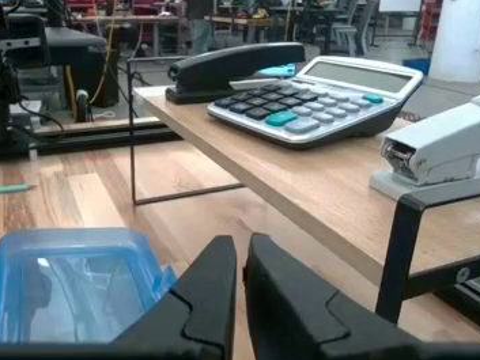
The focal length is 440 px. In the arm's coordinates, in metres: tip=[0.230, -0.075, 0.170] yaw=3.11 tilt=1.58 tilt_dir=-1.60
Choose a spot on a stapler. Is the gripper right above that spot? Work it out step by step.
Stapler: pixel (435, 151)
Where the gripper would land: below the image
Error right in the image ≈ 0.114 m
Error up in the image ≈ 0.127 m
Image right, in the arm's axes = (cos(yaw), sin(yaw)) = (cos(3.11), sin(3.11)) = (-1.000, 0.032)
Image up, in the arm's axes = (-sin(yaw), cos(yaw)) = (-0.032, -1.000)
Move = error right · image right + error up · image up = 0.114 · (-1.000, 0.032) + 0.127 · (-0.032, -1.000) = (-0.118, -0.123) m
New position = tip + move = (0.230, -0.075) + (-0.118, -0.123) = (0.112, -0.198) m
Distance to move = √((-0.118)² + (-0.123)²) = 0.170 m
Lined up (within 0.02 m)? 0.170 ≥ 0.02, so no
